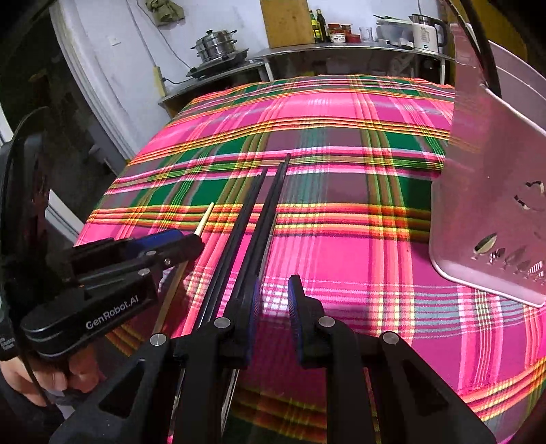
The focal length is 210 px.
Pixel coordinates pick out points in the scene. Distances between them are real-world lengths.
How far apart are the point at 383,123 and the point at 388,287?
0.198 meters

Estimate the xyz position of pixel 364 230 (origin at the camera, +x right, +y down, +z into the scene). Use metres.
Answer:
(0.064, 0.000, 0.135)

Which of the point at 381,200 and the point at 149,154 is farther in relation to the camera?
the point at 149,154

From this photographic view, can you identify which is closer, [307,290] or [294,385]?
[294,385]

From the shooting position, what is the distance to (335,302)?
113mm

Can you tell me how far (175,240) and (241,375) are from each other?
0.103 metres

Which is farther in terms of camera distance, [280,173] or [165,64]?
[165,64]

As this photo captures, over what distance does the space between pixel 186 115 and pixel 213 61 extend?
0.827 meters

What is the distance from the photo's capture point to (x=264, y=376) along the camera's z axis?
0.319 ft

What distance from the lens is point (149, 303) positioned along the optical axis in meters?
0.089

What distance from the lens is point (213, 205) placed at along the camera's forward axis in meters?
0.193

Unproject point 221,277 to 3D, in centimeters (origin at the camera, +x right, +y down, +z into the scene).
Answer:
(-3.5, 3.4, 14.3)

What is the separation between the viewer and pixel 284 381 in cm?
9.3

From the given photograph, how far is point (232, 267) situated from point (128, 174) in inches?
12.87

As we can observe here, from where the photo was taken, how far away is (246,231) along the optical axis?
0.162 m

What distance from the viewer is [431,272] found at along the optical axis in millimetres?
104

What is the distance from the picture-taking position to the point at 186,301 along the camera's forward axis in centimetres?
14.0

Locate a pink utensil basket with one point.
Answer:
[491,205]
